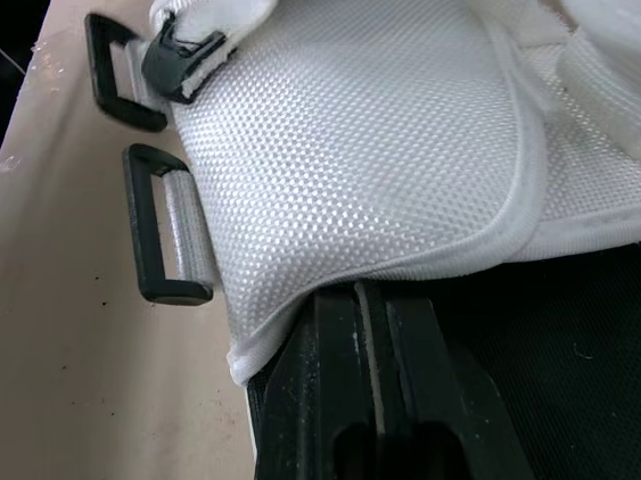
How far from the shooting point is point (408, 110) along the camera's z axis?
0.289 ft

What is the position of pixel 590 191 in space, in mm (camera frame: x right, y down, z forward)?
(54, -10, 88)

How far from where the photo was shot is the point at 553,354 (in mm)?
91

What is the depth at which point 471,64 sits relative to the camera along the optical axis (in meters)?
0.098

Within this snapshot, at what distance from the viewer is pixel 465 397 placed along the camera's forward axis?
5.9 centimetres

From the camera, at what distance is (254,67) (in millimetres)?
97

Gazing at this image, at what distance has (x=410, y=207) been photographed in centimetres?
7.5

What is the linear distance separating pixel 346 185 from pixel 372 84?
0.029m

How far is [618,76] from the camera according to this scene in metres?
0.084

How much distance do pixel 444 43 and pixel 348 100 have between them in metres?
0.030

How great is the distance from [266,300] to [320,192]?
0.022 metres

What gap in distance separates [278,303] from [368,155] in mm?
32

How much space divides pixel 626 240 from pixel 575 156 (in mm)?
20

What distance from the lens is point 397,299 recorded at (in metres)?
0.075

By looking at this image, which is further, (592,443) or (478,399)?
(592,443)

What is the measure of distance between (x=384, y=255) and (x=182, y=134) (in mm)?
62

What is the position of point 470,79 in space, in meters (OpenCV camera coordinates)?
(0.032, -0.035, 0.095)

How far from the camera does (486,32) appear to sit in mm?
106

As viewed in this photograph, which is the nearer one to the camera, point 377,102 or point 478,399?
point 478,399

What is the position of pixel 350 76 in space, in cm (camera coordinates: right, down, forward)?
(0.6, -3.5, 9.5)
